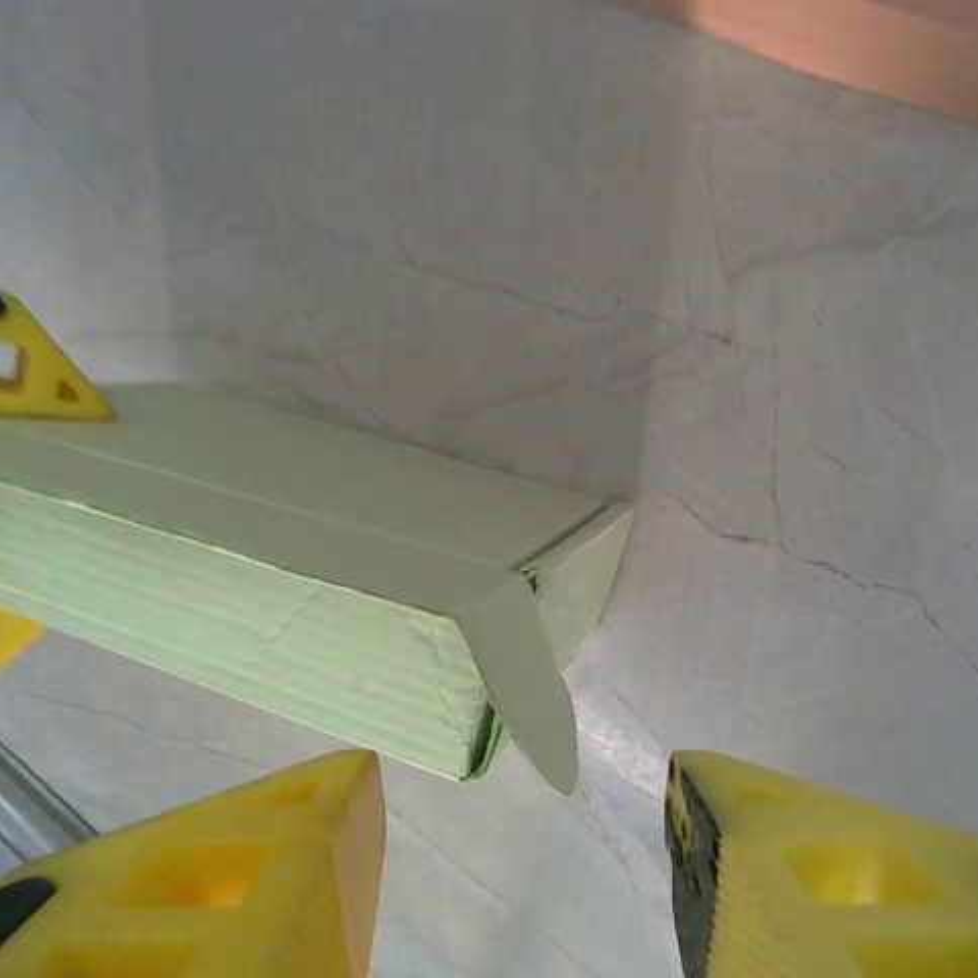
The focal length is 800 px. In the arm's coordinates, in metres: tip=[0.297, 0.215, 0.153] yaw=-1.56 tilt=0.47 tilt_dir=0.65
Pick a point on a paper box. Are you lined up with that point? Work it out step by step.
Paper box: pixel (394, 595)
Where the gripper would land: (665, 573)
Gap right in the picture ≈ -0.030 m
Gap up in the picture ≈ 0.015 m, after correcting for the viewing angle (in raw pixels, the point is below the landing spot)
Picture right, in the arm's axes = (cos(yaw), sin(yaw)) = (cos(-1.56), sin(-1.56)) = (0.011, -1.000)
Picture up, in the arm's axes = (-sin(yaw), cos(yaw)) = (1.000, 0.011)
Move = gap right × picture right + gap up × picture up = -0.030 × (0.011, -1.000) + 0.015 × (1.000, 0.011) = (0.015, 0.030) m
Target = tip + move = (0.297, 0.215) + (0.015, 0.030) = (0.312, 0.245) m
Distance to move = √(0.015² + 0.030²) = 0.034 m
Lined up (within 0.02 m)? 0.034 ≥ 0.02, so no
